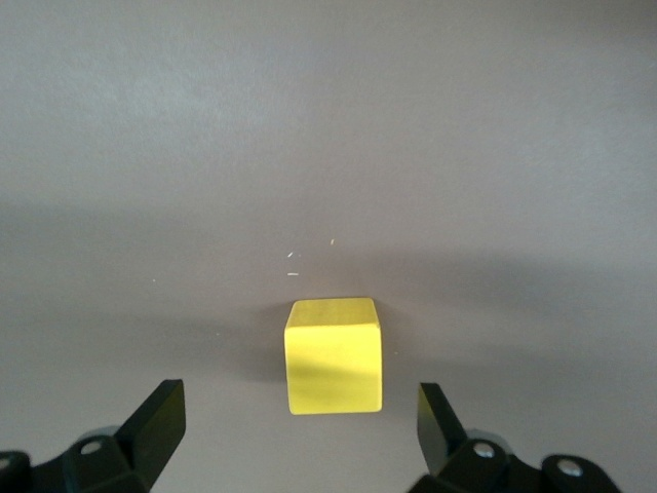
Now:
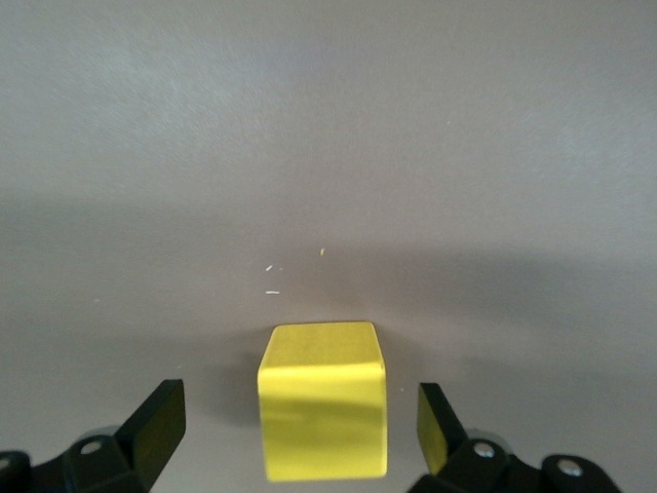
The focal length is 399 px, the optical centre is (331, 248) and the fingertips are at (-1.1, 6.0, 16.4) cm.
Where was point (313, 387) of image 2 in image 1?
[326, 341]
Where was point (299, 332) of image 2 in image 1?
[314, 304]
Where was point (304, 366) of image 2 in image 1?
[319, 325]
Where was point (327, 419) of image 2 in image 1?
[336, 369]
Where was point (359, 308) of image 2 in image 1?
[362, 287]
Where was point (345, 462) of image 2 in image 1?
[350, 400]
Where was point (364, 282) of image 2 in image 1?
[366, 267]
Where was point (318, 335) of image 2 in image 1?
[329, 306]
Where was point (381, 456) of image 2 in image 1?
[377, 396]
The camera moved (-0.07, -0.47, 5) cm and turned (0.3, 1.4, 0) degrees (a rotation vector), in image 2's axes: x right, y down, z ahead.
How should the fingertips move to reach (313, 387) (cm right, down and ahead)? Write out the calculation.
In image 1: (326, 341)
Lens distortion: small
With the camera's turn undone = (326, 341) rotated by (-0.3, -1.4, 0) degrees = (316, 343)
Shift in y = 343 - 387 = -44 px
Pixels from centre = 343 - 248 = 95 px
Depth = (focal length * move down - pixels from centre * move ahead) / shift = (399 * (-0.47) - 95 * 5) / (-44) = (-187.53 - 475) / (-44) = -662.53 / (-44) = 15.1 cm
Right of the camera = (x - centre x) * depth / focal length = (313 - 331) * 15.1 / 399 = -0.7 cm
Down from the camera = (y - centre y) * depth / focal length = (387 - 248) * 15.1 / 399 = 5.3 cm
Offset = (right, down, depth) - fingertips = (-0.7, 5.3, 15.1) - (-1.1, 6.0, 16.4) = (0.4, -0.7, -1.3) cm
Would the fingertips close on that exact spot? yes
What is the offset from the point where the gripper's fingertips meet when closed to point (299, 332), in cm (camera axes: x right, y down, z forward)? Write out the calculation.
In image 1: (314, 304)
Lens distortion: small
With the camera's turn undone = (314, 304) rotated by (-0.3, -1.4, 0) degrees = (304, 306)
Shift in y = 306 - 332 = -26 px
Pixels from centre = 306 - 248 = 58 px
Depth = (focal length * move down - pixels from centre * move ahead) / shift = (399 * (-0.47) - 58 * 5) / (-26) = (-187.53 - 290) / (-26) = -477.53 / (-26) = 18.4 cm
Right of the camera = (x - centre x) * depth / focal length = (299 - 331) * 18.4 / 399 = -1.5 cm
Down from the camera = (y - centre y) * depth / focal length = (332 - 248) * 18.4 / 399 = 3.9 cm
Offset = (right, down, depth) - fingertips = (-1.5, 3.9, 18.4) - (-1.1, 6.0, 16.4) = (-0.4, -2.1, 2.0) cm
Would the fingertips close on that exact spot? no
